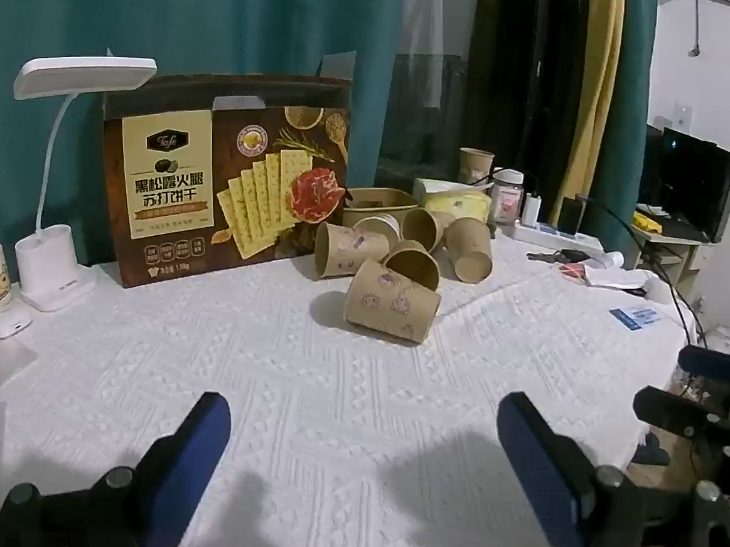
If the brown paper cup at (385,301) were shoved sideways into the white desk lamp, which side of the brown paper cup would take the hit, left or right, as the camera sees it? left
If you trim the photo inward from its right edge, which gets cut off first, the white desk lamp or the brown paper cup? the brown paper cup
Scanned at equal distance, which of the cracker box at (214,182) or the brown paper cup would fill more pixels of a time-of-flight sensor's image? the cracker box
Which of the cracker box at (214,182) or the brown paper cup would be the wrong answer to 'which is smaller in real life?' the cracker box
